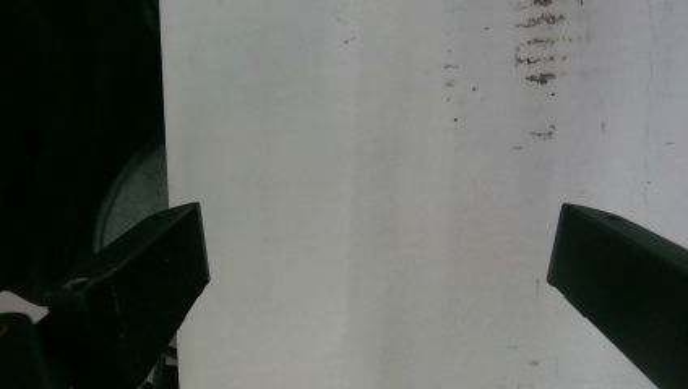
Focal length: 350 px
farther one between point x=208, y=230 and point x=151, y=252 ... Point x=208, y=230
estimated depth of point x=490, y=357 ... 22.5 cm
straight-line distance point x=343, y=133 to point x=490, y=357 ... 17.2 cm
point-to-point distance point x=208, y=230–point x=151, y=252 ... 17.0 cm
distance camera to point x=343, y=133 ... 22.3 cm
